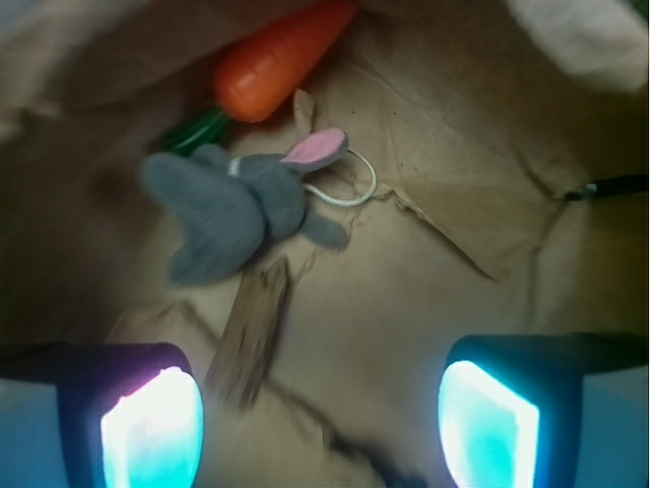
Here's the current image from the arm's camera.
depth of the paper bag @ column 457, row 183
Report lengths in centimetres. ~16.4 centimetres
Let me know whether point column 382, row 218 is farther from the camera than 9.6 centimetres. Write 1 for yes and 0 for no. 1
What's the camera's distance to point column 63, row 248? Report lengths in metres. ~0.130 metres
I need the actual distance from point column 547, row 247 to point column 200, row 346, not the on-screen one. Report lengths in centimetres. ~16.8 centimetres
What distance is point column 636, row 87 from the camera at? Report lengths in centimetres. ~7.3 centimetres
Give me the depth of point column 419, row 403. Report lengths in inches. ~6.0 inches
